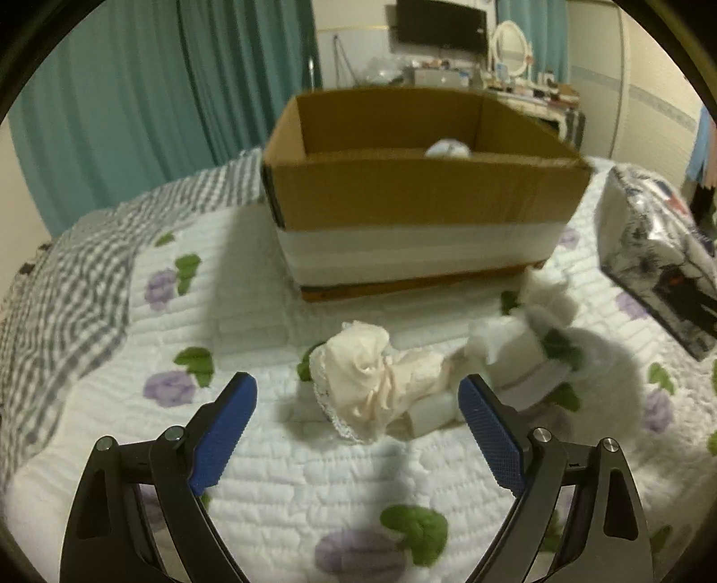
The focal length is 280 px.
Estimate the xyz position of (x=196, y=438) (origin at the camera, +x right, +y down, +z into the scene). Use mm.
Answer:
(-48, 41, 65)

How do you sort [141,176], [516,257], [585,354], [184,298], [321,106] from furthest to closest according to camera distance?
[141,176]
[321,106]
[184,298]
[516,257]
[585,354]

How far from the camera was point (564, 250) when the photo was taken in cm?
22.7

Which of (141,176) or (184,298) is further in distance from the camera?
(141,176)

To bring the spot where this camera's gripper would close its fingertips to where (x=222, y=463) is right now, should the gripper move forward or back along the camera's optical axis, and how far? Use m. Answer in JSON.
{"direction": "back", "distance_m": 0.058}

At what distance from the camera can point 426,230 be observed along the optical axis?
14.8cm

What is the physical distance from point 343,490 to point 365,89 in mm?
327

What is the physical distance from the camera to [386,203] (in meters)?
0.132

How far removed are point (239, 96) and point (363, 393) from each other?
216.6cm

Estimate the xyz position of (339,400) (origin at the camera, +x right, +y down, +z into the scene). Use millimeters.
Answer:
(-7, 44, 117)

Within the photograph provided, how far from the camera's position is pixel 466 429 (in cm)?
13.6

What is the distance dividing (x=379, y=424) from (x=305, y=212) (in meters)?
0.111

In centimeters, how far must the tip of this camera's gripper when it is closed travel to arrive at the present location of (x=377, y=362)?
1.2

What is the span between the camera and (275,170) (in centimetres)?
11.3

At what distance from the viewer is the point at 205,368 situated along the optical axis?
0.582 ft

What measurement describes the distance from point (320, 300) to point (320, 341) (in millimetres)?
31

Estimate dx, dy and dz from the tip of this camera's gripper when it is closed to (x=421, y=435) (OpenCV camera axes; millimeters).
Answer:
(36, 40, 8)

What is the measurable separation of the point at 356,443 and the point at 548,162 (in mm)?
195

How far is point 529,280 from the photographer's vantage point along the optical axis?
0.573 feet

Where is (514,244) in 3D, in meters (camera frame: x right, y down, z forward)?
(0.108, -0.039, 0.166)

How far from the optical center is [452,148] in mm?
205

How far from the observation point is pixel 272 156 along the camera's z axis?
123 millimetres

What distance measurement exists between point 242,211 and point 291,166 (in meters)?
0.171

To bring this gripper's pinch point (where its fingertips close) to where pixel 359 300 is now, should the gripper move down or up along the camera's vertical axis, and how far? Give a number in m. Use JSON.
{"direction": "up", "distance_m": 0.036}

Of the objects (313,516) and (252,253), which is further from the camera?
(252,253)

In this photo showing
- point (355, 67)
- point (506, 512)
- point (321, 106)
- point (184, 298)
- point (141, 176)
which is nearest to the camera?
point (506, 512)
